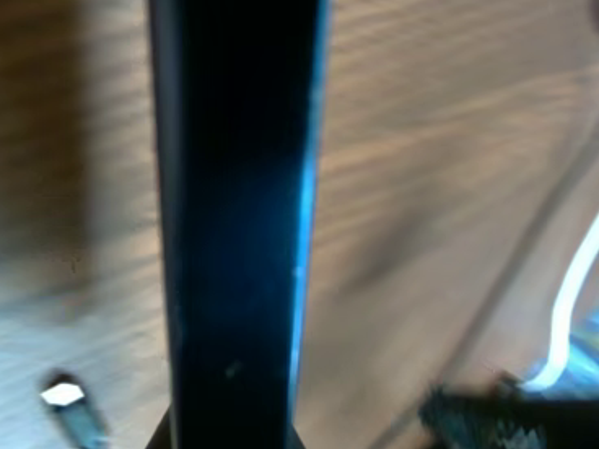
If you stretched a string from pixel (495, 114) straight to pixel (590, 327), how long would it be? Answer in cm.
Estimated: 81.3cm.
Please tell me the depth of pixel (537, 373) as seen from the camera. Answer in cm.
Roughly 73.7cm from the viewpoint.
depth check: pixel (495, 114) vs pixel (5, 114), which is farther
Pixel (495, 114), I'd say.
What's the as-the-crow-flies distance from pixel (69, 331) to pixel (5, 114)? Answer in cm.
roughly 6.8cm
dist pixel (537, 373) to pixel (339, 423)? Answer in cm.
Close to 50.0cm.
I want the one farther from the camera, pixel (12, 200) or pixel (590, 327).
That's pixel (590, 327).
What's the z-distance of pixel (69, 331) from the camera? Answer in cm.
14.9cm, roughly.
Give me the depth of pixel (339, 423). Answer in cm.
About 33.5cm from the camera.
